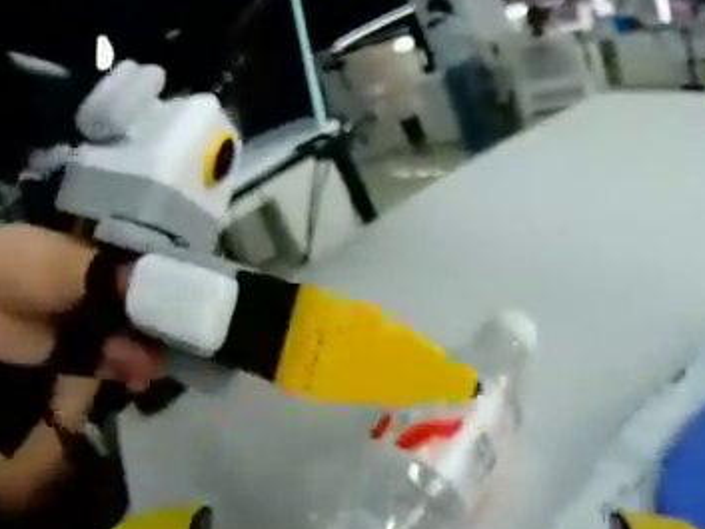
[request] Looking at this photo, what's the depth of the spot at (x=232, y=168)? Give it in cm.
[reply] 19.3 centimeters
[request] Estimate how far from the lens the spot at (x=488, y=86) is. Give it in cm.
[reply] 316.8 centimeters
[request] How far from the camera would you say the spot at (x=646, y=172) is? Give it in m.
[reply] 0.407 meters
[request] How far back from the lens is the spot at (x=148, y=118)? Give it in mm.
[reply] 160 millimeters
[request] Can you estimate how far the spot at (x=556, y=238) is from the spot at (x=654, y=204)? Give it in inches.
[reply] 4.6 inches
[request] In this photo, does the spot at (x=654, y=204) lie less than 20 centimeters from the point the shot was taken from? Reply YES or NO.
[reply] NO
